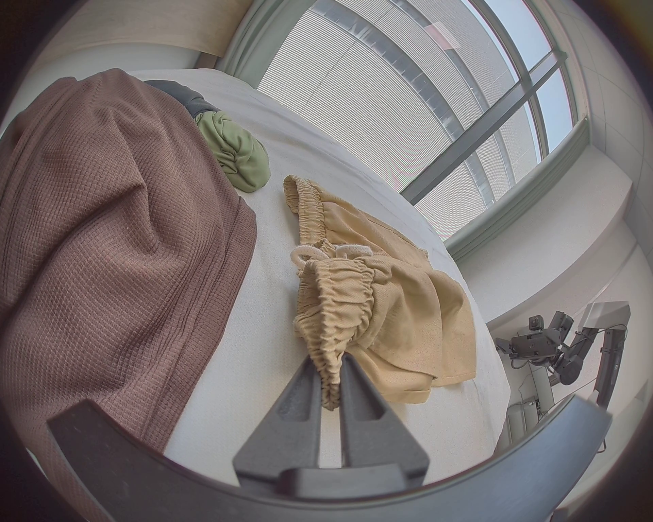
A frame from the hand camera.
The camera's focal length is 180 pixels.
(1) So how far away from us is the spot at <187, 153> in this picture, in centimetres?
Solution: About 11.3 centimetres
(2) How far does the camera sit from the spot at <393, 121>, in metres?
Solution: About 0.966 metres
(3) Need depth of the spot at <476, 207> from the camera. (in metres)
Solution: About 1.370 metres
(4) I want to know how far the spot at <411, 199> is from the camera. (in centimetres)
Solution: About 132.1 centimetres
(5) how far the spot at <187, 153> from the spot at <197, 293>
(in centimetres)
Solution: About 12.3 centimetres
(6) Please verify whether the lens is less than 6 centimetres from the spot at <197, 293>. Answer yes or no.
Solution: No
